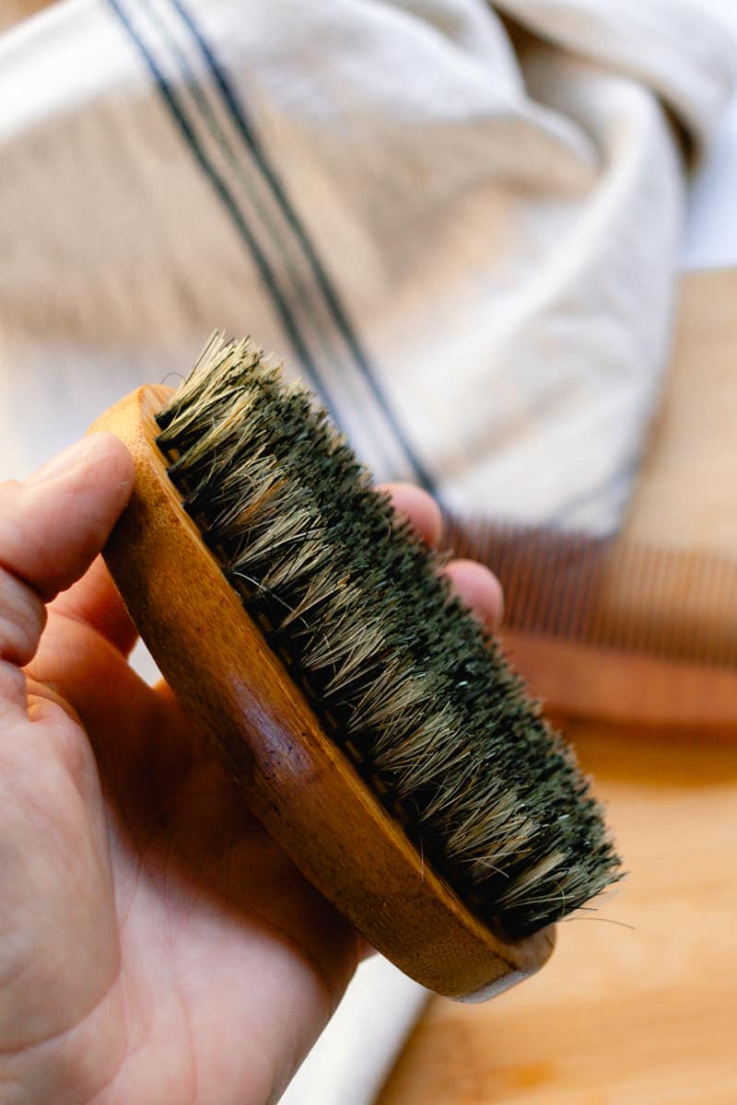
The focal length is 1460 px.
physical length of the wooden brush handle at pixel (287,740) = 0.10m
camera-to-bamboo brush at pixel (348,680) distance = 0.23m
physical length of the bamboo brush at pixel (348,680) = 0.11m
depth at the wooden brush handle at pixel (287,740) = 0.22m
